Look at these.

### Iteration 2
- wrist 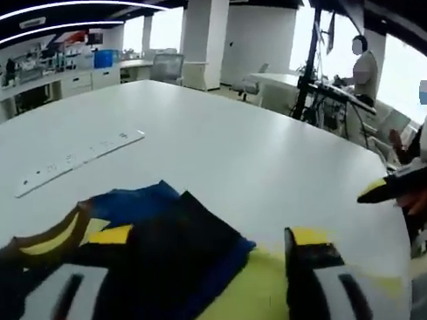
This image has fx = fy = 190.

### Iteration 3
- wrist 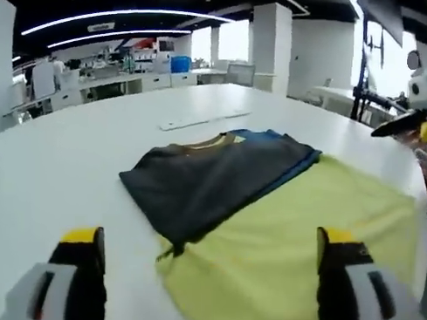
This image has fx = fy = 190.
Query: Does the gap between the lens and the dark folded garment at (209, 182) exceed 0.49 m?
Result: No.
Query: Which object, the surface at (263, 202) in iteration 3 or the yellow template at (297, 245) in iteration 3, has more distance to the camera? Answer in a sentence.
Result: Looking at the surface at (263, 202) in iteration 3 and the yellow template at (297, 245) in iteration 3, the one further back is the surface at (263, 202) in iteration 3.
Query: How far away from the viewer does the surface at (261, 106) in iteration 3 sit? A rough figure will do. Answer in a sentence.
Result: The surface at (261, 106) in iteration 3 appears at a camera distance of 0.67 m.
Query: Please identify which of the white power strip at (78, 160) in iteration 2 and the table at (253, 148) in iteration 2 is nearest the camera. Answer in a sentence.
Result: In the depth comparison of the white power strip at (78, 160) in iteration 2 and the table at (253, 148) in iteration 2, the closer one is the white power strip.
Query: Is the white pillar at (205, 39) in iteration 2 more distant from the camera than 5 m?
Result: No.
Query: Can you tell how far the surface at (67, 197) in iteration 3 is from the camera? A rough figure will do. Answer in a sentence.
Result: The z-distance from the camera to the surface at (67, 197) in iteration 3 is 0.20 m.
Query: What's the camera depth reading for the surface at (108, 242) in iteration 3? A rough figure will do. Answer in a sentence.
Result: From where the picture was taken, the surface at (108, 242) in iteration 3 is about 0.15 m away.
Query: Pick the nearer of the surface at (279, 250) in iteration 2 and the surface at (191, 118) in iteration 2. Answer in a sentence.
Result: For the surface at (279, 250) in iteration 2 versus the surface at (191, 118) in iteration 2, closer to the camera is the surface at (279, 250) in iteration 2.
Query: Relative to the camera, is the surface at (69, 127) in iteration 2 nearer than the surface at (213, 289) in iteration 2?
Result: No.
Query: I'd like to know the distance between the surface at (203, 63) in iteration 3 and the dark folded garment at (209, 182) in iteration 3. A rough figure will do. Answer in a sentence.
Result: The distance separating the surface at (203, 63) in iteration 3 and the dark folded garment at (209, 182) in iteration 3 is roughly 5.39 m.
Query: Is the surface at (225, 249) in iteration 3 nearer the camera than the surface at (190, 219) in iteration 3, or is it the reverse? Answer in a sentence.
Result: Of the surface at (225, 249) in iteration 3 and the surface at (190, 219) in iteration 3, the camera is closer to the surface at (225, 249) in iteration 3.
